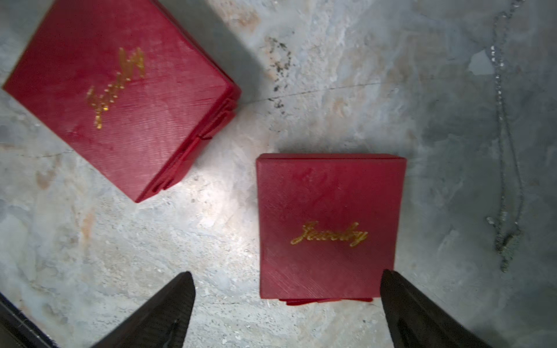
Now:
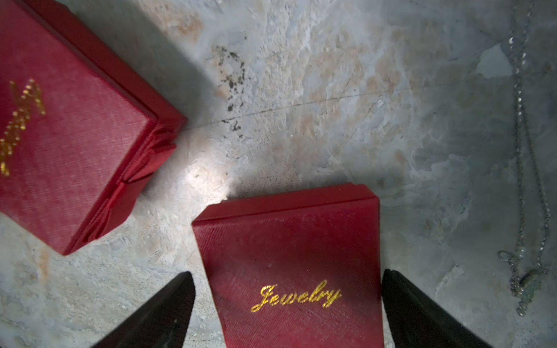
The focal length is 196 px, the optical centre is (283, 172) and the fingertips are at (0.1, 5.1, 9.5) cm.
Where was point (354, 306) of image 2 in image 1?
[375, 249]
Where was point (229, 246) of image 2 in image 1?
[285, 182]
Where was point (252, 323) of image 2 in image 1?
[290, 254]
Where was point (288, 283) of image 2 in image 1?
[326, 221]
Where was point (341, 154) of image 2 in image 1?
[364, 131]
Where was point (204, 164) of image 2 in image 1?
[249, 136]
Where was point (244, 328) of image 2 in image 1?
[283, 258]
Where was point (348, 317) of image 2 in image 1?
[368, 259]
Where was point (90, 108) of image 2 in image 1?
[182, 73]
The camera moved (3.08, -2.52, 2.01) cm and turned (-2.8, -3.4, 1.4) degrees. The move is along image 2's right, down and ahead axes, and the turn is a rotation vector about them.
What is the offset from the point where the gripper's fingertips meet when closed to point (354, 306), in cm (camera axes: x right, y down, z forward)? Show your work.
Same point in image 1: (375, 249)
Lens distortion: small
Without the rotation = (375, 249) rotated by (2.8, 3.4, -1.4) degrees = (390, 238)
Disparity in y = 238 - 306 = -68 px
Pixels from centre = 238 - 172 = 66 px
Depth = (focal length × move down - pixels from centre × move ahead) / disparity = (196 × (-2.52) - 66 × 2.01) / (-68) = (-493.92 - 132.66) / (-68) = -626.58 / (-68) = 9.2 cm
Right of the camera ≈ 3.3 cm
Down from the camera ≈ 5.9 cm
Offset = (right, down, depth) - fingertips = (3.3, 5.9, 9.2) - (0.1, 5.1, 9.5) = (3.2, 0.8, -0.3) cm
Between the fingers? maybe
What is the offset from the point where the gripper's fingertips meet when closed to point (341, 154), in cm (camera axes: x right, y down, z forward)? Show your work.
Same point in image 1: (364, 131)
Lens distortion: small
Without the rotation = (364, 131) rotated by (2.8, 3.4, -1.4) degrees = (378, 117)
Disparity in x = 378 - 341 = 37 px
Pixels from centre = 378 - 283 = 95 px
Depth = (focal length × move right - pixels from centre × move ahead) / disparity = (196 × 3.08 - 95 × 2.01) / 37 = (603.68 - 190.95) / 37 = 412.73 / 37 = 11.2 cm
Right of the camera = (x - centre x) × depth / focal length = (341 - 283) × 11.2 / 196 = 3.3 cm
Down from the camera = (y - centre y) × depth / focal length = (154 - 172) × 11.2 / 196 = -1.0 cm
Offset = (right, down, depth) - fingertips = (3.3, -1.0, 11.2) - (0.1, 5.1, 9.5) = (3.2, -6.1, 1.7) cm
Between the fingers? no
